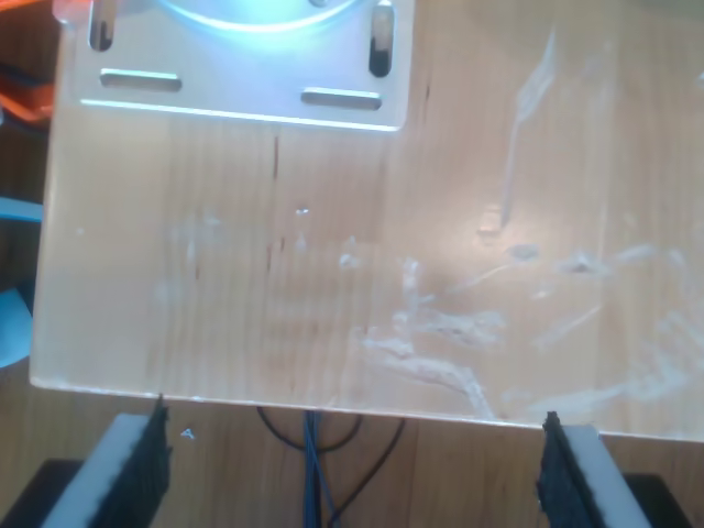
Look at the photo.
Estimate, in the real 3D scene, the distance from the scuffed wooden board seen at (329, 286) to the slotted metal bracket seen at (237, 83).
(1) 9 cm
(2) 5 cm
1

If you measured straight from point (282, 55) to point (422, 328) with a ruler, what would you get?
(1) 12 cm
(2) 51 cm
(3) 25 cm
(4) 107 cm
1

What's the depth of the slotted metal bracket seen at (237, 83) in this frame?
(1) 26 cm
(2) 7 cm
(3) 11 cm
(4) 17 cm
1

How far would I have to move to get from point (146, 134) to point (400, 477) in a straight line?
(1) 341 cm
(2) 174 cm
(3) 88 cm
3

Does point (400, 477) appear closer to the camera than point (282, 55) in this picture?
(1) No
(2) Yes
1

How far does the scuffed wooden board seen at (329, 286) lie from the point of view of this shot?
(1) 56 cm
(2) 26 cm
2

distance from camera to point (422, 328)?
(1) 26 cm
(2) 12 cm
1

